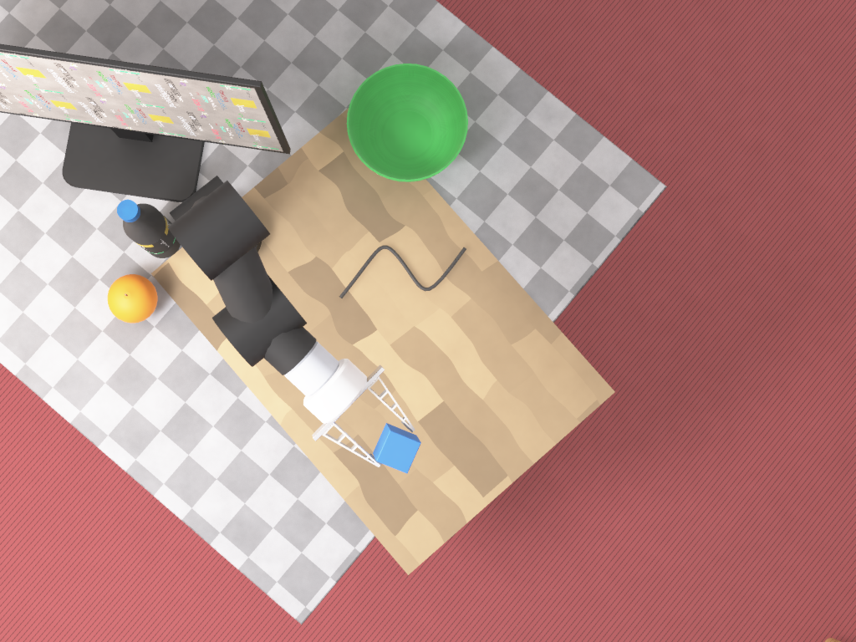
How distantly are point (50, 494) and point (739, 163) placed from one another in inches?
63.67

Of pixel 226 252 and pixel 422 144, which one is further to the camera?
pixel 422 144

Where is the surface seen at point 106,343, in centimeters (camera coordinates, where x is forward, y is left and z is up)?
(191.6, 51.6, -3.7)

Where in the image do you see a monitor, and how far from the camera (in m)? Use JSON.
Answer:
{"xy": [135, 118], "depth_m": 1.767}

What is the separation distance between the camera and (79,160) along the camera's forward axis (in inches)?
76.47

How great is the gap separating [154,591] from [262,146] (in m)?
1.08

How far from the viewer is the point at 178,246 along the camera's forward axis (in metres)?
1.92

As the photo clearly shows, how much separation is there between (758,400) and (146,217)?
54.21 inches

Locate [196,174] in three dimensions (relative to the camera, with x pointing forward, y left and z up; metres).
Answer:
(1.940, 0.377, 0.238)

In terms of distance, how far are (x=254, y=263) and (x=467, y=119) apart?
577mm

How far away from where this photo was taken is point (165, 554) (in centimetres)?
246.9

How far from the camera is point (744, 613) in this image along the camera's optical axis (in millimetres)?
2456

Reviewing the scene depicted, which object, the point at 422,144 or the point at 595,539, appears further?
the point at 595,539

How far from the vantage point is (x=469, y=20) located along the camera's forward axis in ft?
8.56

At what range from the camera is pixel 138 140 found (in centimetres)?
194.6

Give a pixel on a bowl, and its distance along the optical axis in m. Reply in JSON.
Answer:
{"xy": [407, 122], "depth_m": 1.955}

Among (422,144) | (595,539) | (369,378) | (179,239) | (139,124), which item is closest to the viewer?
(179,239)

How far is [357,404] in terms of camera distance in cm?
190.3

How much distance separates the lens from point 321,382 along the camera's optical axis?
151.9 centimetres
